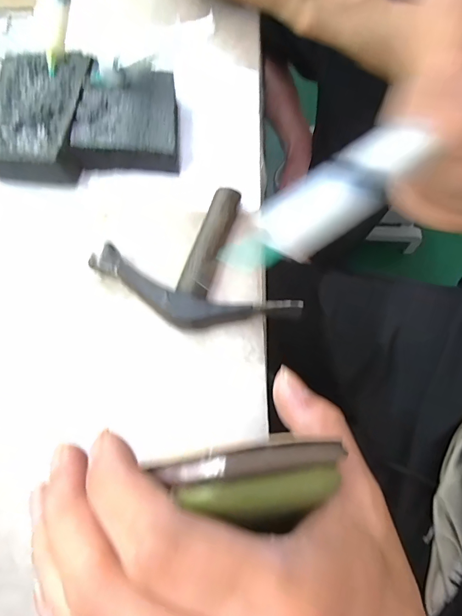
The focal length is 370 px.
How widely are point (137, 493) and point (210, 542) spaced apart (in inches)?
0.99

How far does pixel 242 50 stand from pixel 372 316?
320 millimetres

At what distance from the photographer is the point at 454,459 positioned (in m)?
0.33

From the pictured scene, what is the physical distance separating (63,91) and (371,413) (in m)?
0.44

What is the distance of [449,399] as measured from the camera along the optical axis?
1.187ft

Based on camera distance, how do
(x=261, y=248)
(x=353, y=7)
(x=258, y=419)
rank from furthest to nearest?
1. (x=353, y=7)
2. (x=261, y=248)
3. (x=258, y=419)

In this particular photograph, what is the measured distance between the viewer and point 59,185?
357mm

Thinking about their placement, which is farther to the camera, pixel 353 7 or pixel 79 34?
pixel 79 34

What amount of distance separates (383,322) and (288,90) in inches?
25.94

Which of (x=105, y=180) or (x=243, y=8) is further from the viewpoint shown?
(x=243, y=8)

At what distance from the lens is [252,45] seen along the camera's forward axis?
0.41 meters

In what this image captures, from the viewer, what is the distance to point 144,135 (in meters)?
0.34

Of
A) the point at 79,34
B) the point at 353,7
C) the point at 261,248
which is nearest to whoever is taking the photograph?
the point at 261,248

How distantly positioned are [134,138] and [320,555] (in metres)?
0.33

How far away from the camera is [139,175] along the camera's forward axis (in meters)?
0.36

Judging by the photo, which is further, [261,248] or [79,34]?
[79,34]

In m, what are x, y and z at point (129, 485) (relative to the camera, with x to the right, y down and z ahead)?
(-0.030, 0.053, 0.111)

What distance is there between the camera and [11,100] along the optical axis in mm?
355

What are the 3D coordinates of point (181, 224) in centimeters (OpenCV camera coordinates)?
(-4.3, -7.4, 34.4)

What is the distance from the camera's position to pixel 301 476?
0.12 m

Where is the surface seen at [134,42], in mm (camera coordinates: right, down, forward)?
(-113, -318, 470)

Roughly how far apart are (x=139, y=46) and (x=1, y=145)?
0.24 m

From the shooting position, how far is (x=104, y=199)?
361 mm
